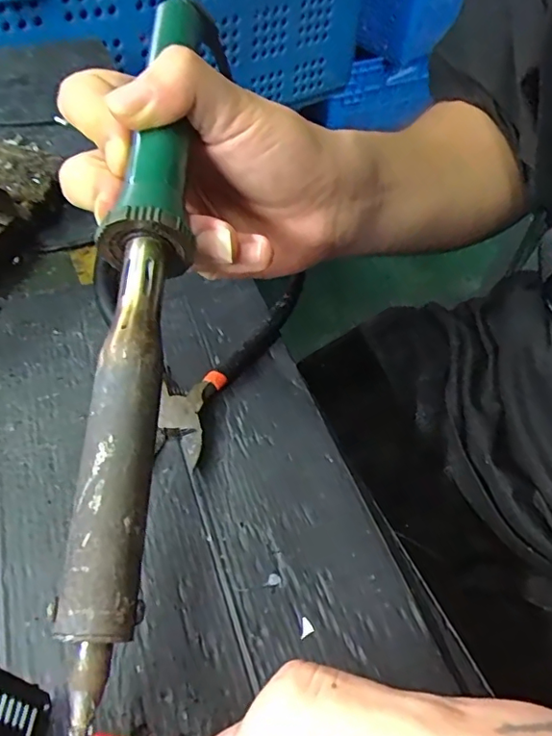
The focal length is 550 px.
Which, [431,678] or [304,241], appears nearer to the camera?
[431,678]

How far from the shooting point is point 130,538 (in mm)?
142

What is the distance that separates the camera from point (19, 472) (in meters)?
0.231

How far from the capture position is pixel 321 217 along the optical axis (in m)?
0.244

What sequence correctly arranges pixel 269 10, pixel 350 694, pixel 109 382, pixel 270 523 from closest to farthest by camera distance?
1. pixel 350 694
2. pixel 109 382
3. pixel 270 523
4. pixel 269 10

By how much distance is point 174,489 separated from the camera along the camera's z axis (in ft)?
0.752

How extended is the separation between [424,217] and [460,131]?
69mm

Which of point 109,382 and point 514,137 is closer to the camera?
point 109,382

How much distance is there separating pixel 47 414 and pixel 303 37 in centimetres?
62.3

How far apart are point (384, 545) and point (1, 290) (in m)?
0.241

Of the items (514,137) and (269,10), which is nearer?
(514,137)

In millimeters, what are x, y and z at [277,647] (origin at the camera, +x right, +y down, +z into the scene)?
(0, 99, 193)

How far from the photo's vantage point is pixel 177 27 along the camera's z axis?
23.5 centimetres

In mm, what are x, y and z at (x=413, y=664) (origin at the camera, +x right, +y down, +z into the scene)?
(48, 104, 192)

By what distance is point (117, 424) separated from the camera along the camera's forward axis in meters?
0.151

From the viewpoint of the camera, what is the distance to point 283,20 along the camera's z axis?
0.643m

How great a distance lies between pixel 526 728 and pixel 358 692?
3.4 centimetres

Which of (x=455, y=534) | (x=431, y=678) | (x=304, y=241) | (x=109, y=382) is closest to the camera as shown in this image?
(x=109, y=382)

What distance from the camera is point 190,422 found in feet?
0.798

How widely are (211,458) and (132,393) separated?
0.092 m

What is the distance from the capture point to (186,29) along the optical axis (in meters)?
0.241

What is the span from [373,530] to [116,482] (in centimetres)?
11.9

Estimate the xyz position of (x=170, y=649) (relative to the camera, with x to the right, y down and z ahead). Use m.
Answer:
(-0.037, 0.099, 0.190)
